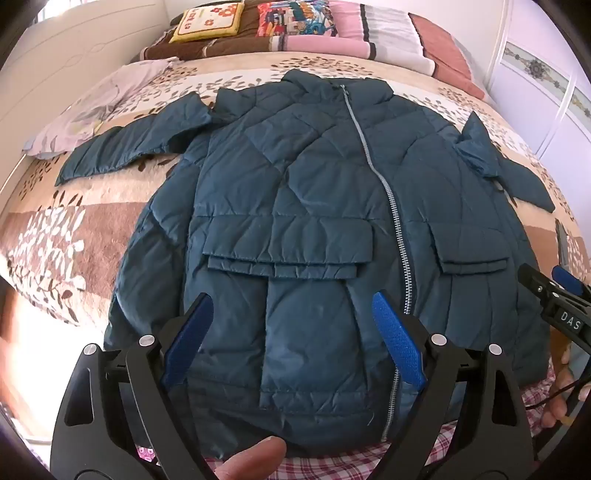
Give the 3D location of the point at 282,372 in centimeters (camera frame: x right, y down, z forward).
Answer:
(-0.8, 10.5, 15.0)

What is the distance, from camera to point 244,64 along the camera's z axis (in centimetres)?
59.4

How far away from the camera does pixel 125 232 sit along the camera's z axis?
0.231 meters

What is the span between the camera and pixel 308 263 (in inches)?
6.99

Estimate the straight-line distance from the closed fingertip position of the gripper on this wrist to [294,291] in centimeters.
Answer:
4.4

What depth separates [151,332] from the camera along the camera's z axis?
143 millimetres

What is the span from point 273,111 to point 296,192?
192mm

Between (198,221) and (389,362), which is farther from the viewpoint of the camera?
(198,221)

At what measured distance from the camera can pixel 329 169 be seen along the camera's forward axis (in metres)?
0.231

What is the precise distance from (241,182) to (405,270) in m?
0.177

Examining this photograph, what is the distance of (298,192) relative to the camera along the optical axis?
218mm

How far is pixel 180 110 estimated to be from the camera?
30.0cm

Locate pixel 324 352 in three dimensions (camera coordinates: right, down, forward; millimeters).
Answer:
(25, 88, 153)

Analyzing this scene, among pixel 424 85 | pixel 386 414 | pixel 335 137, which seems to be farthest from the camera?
pixel 424 85

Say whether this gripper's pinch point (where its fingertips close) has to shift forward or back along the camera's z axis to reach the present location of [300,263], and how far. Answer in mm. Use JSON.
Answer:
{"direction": "forward", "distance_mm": 48}

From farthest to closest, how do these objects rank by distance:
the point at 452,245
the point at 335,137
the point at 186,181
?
the point at 335,137 → the point at 186,181 → the point at 452,245

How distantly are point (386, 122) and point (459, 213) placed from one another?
0.226 meters

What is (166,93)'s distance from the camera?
47.8 cm

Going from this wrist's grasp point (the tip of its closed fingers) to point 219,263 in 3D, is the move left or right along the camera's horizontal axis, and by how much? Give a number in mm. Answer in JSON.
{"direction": "left", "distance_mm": 60}

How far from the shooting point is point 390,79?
56.4 cm

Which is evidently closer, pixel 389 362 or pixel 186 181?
pixel 389 362

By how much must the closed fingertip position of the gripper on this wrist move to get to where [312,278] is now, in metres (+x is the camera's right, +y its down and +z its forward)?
(0.016, -0.002, 0.044)

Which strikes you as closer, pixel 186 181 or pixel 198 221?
pixel 198 221

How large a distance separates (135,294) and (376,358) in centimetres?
20.8

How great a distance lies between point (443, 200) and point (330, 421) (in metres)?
0.251

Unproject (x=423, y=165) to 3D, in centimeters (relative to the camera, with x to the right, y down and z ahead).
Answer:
(18.1, -9.7, 26.3)
